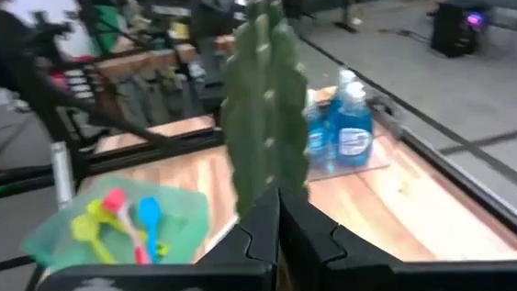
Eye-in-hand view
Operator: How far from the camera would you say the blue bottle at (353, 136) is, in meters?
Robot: around 0.569 m
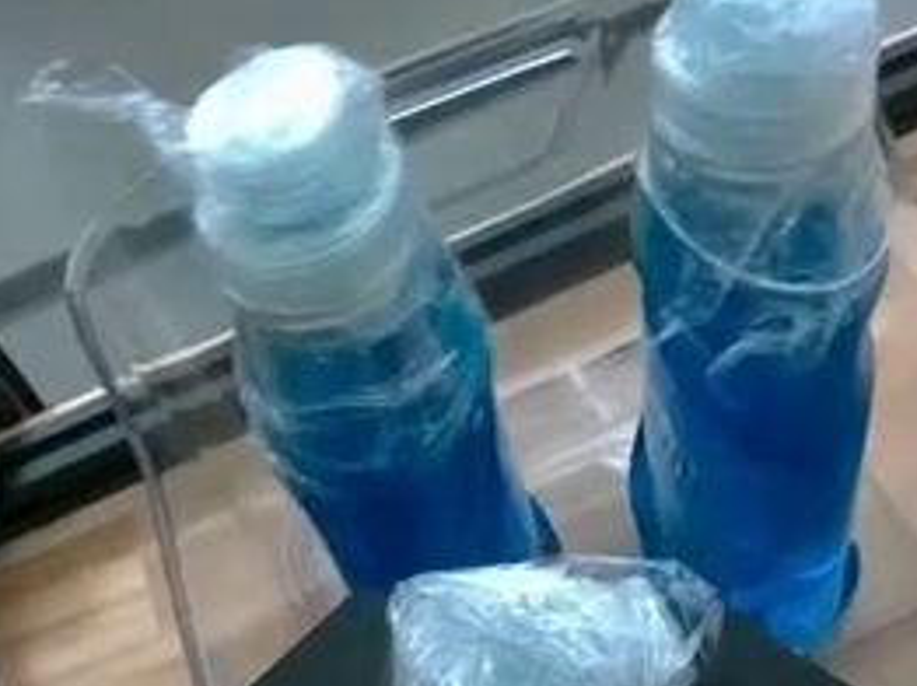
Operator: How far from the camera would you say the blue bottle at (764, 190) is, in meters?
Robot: around 0.157 m
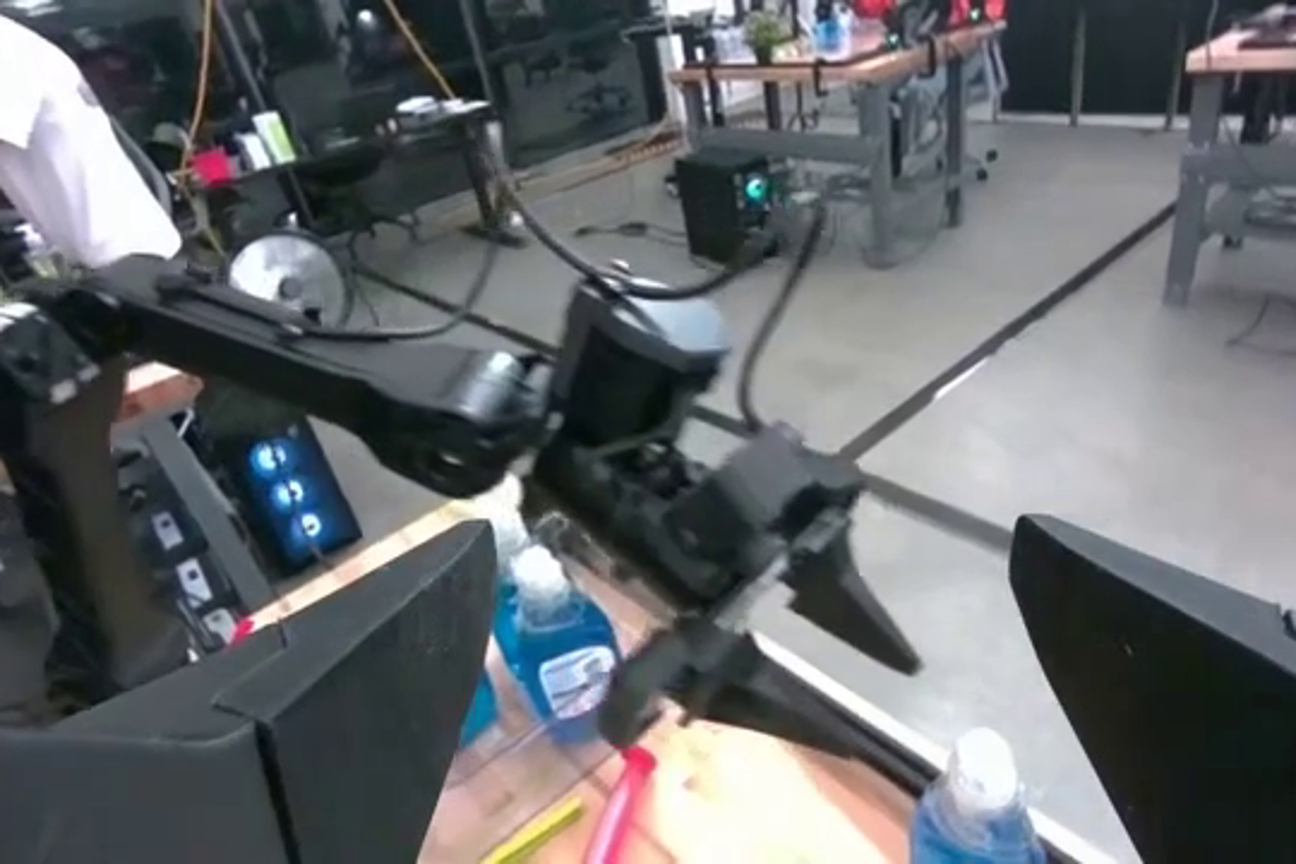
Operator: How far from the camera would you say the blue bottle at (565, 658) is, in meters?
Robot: around 0.563 m
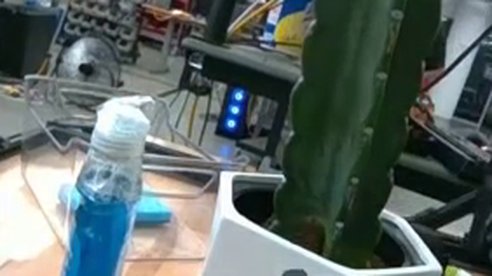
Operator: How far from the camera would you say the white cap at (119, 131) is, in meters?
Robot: around 0.322 m
